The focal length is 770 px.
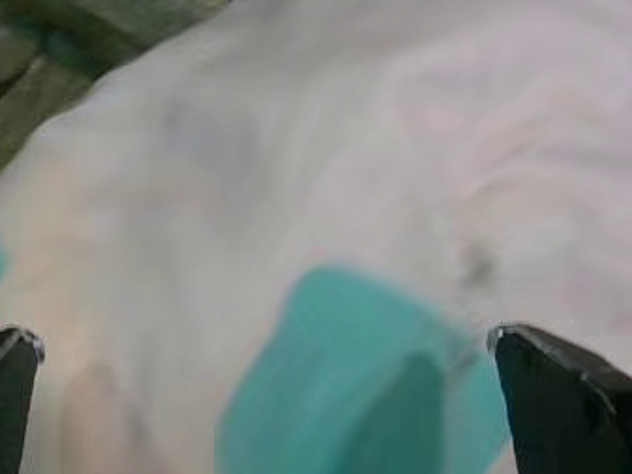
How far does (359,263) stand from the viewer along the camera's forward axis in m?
0.140

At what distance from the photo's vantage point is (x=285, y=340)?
5.34 inches

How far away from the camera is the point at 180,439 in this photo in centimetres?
13.4

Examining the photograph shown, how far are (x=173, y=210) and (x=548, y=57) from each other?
8.4cm

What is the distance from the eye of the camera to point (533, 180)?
0.497 feet

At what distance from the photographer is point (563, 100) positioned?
164mm

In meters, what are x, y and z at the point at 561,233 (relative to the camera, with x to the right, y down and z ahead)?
(0.046, -0.001, 0.151)

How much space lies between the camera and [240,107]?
152mm

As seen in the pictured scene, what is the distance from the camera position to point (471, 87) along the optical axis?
157 millimetres

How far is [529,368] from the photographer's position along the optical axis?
108 millimetres

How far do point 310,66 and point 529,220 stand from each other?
52 mm

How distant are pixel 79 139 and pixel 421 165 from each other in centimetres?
6.7

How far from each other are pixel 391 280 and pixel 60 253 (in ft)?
0.203

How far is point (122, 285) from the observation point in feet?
0.464

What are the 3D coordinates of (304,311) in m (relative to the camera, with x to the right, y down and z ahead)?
(-0.002, 0.013, 0.137)

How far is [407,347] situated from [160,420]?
4.6cm

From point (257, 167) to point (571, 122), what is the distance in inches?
2.59

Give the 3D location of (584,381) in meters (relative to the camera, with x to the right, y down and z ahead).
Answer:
(0.032, 0.017, 0.094)
